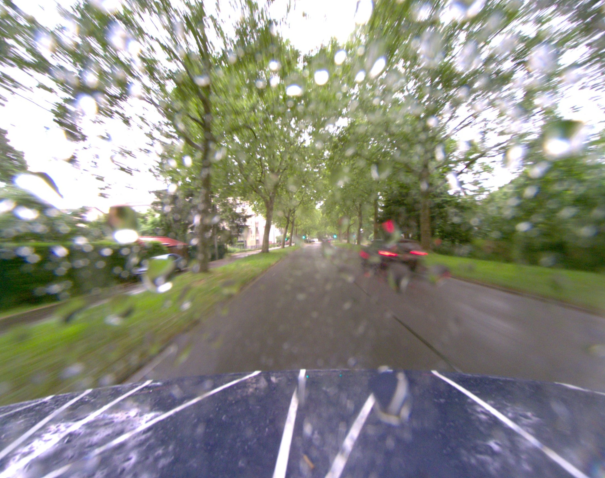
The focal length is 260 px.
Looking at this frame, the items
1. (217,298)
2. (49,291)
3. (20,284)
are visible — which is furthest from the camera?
(49,291)

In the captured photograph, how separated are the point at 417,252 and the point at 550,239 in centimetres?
1210

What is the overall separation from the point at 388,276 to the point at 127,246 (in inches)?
591

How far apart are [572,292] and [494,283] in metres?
1.75

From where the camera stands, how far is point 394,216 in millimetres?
34939

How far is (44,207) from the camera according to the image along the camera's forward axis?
11.6 metres

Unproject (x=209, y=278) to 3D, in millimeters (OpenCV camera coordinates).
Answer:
(-3784, 1597, 10354)

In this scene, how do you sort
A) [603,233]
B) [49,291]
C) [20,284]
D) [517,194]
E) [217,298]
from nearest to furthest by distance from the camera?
[217,298] → [20,284] → [49,291] → [603,233] → [517,194]

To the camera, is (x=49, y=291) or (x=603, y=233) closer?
(x=49, y=291)

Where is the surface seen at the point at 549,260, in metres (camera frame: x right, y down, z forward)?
(14.60, 1.26, 15.07)

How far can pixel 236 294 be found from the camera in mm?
7754

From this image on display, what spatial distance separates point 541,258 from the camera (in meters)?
15.4

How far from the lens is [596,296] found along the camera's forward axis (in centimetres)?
581

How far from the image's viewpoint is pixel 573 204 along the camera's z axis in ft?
57.1

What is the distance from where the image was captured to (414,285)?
28.5 feet

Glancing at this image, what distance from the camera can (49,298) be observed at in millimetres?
10769

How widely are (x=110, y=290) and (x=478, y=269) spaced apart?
17.8 meters

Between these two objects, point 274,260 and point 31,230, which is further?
point 274,260

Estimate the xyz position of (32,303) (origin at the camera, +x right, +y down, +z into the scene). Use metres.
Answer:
(-10.70, 2.55, 10.14)

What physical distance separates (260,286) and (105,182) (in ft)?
28.0

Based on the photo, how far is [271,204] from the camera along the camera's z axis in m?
28.0

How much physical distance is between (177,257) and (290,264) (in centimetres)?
837

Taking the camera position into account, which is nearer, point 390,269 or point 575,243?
point 390,269
